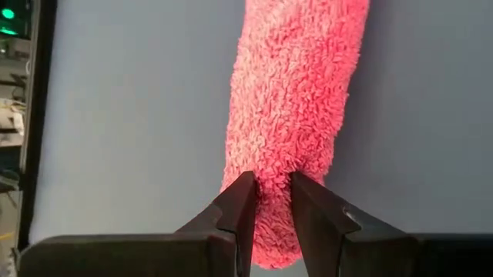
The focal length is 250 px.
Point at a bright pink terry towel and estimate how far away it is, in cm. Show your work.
Position in the image: (289, 115)
Opposite edges: (229, 116), (335, 138)
Span in pixels = sqrt((335 - 229)**2 + (138 - 116)**2) = 108 px
Real span ~ 4.7 cm
Distance = focal length * real span / span in pixels = 250 * 4.7 / 108 = 10.9 cm
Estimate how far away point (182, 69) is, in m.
0.236
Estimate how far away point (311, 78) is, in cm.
10.1
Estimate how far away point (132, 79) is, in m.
0.286
